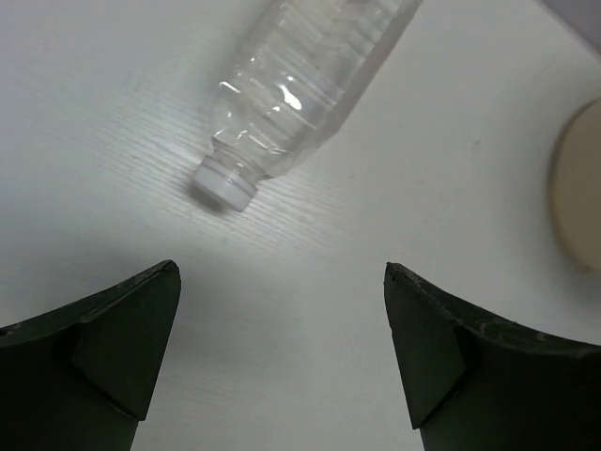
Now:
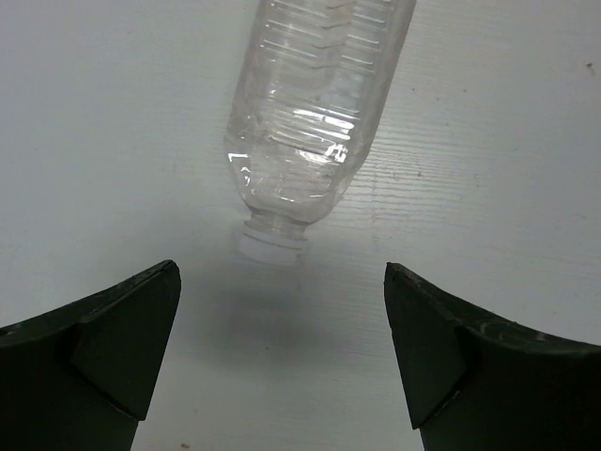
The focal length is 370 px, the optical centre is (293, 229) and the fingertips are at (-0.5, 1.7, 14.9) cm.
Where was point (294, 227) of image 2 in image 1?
[253, 173]
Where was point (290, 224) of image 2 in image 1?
[252, 169]
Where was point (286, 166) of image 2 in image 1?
[270, 114]
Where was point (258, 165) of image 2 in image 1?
[244, 105]
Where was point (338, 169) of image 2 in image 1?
[310, 134]
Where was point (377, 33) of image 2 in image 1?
[373, 36]
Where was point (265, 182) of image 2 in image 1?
[245, 122]
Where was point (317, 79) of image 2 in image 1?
[321, 53]
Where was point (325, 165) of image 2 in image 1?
[304, 125]
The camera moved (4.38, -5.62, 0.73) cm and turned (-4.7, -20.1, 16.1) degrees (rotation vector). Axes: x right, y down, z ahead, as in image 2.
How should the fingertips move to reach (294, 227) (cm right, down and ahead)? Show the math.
In image 1: (253, 173)
Lens distortion: small
With the camera's turn undone = (253, 173) rotated by (4.7, 20.1, -16.1) degrees = (364, 136)
Disparity in y = 136 − 227 = -91 px
Pixels from centre = 136 − 229 = -93 px
Depth = (focal length × move down − pixels from centre × move ahead) / disparity = (370 × (-5.62) − (-93) × 0.73) / (-91) = (-2079.4 − (-67.89)) / (-91) = -2011.51 / (-91) = 22.1 cm
Right of the camera = (x − centre x) × depth / focal length = (294 − 293) × 22.1 / 370 = 0.1 cm
Down from the camera = (y − centre y) × depth / focal length = (227 − 229) × 22.1 / 370 = -0.1 cm
Offset = (right, down, depth) − fingertips = (0.1, -0.1, 22.1) − (-0.5, 1.7, 14.9) = (0.6, -1.8, 7.2) cm
Between the fingers? no
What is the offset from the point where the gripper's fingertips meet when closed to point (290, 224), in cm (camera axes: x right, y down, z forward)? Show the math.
In image 1: (252, 169)
Lens distortion: small
With the camera's turn undone = (252, 169) rotated by (4.7, 20.1, -16.1) degrees = (362, 132)
Disparity in y = 132 − 224 = -92 px
Pixels from centre = 132 − 229 = -97 px
Depth = (focal length × move down − pixels from centre × move ahead) / disparity = (370 × (-5.62) − (-97) × 0.73) / (-92) = (-2079.4 − (-70.81)) / (-92) = -2008.59 / (-92) = 21.8 cm
Right of the camera = (x − centre x) × depth / focal length = (290 − 293) × 21.8 / 370 = -0.2 cm
Down from the camera = (y − centre y) × depth / focal length = (224 − 229) × 21.8 / 370 = -0.3 cm
Offset = (right, down, depth) − fingertips = (-0.2, -0.3, 21.8) − (-0.5, 1.7, 14.9) = (0.3, -2.0, 6.9) cm
Between the fingers? no
